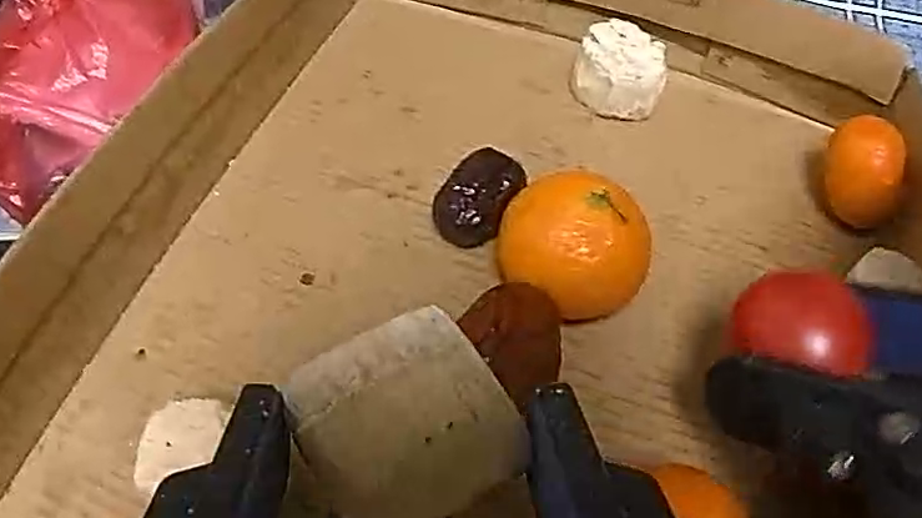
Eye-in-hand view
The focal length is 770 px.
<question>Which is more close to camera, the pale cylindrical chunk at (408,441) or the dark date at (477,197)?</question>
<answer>Closer: the pale cylindrical chunk</answer>
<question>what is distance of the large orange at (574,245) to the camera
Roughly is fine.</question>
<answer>16 cm.</answer>
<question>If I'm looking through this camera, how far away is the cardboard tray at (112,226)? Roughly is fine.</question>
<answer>About 17 cm.</answer>
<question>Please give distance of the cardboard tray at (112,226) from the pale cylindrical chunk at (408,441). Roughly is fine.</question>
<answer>Estimated: 10 cm.</answer>
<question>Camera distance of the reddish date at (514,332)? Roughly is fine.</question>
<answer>Its depth is about 15 cm.</answer>
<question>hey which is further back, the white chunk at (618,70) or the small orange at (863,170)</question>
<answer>Farther: the white chunk</answer>
